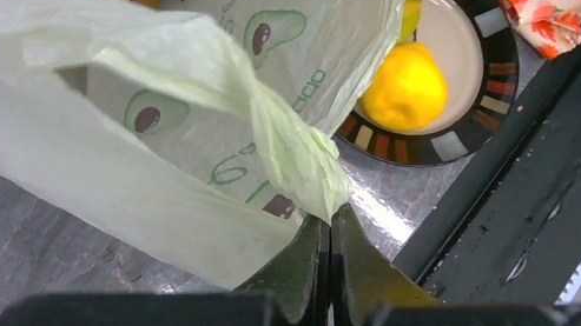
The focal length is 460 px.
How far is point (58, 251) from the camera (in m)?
0.355
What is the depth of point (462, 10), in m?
0.461
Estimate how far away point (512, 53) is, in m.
0.450
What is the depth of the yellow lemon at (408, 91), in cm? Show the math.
Actual size ≈ 7.1 cm
Opposite edges: (385, 127), (432, 57)
Size in the image = √((432 - 385)² + (127 - 57)²) = 84 px
Distance = focal length × actual size / size in the image = 460 × 7.1 / 84 = 38.9 cm
